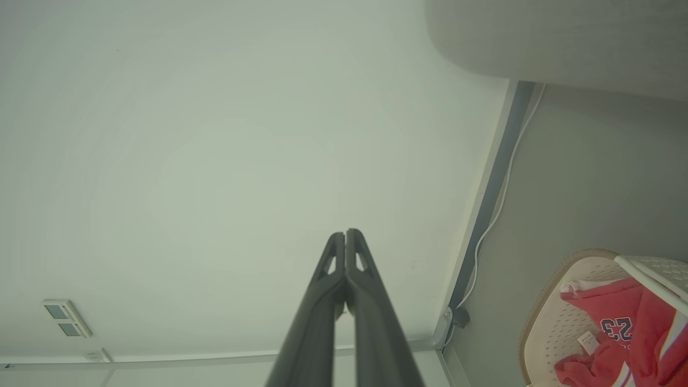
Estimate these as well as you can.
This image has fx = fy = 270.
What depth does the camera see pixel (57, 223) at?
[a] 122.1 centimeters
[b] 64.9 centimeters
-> [b] 64.9 centimeters
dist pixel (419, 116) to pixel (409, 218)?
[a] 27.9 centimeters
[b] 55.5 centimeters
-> [a] 27.9 centimeters
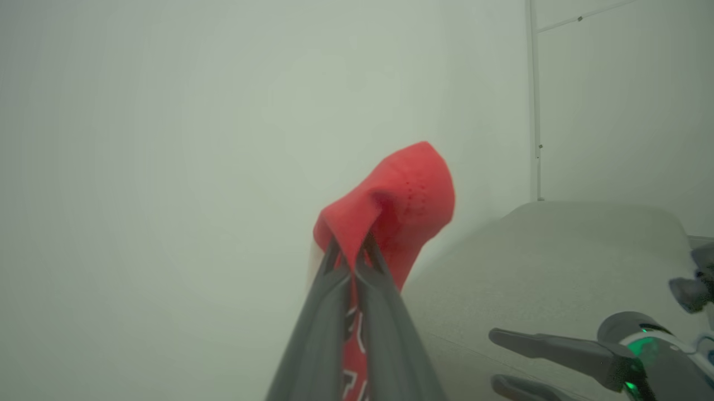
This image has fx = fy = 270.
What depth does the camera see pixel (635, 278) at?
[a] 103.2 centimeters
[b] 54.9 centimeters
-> [b] 54.9 centimeters
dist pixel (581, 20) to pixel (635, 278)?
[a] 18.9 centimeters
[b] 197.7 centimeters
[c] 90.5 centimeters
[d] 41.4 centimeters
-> [c] 90.5 centimeters
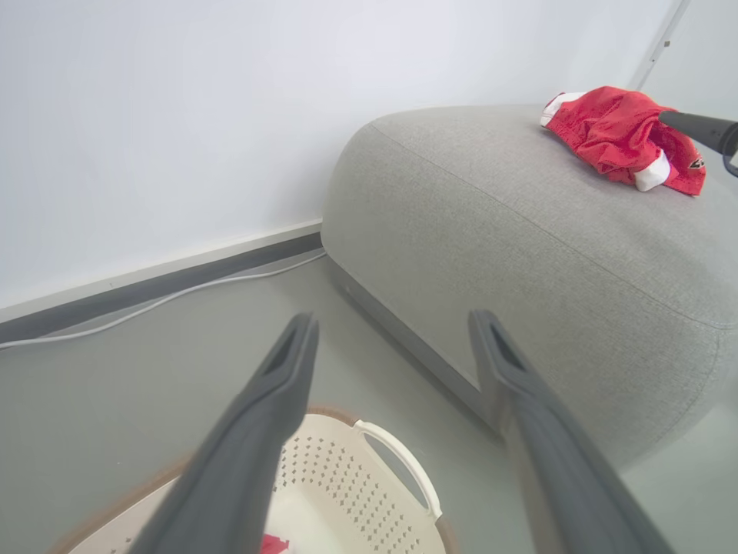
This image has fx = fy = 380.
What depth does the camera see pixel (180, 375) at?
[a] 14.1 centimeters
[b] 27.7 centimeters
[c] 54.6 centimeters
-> [c] 54.6 centimeters
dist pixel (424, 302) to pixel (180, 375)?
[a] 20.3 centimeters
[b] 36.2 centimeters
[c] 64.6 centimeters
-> [b] 36.2 centimeters
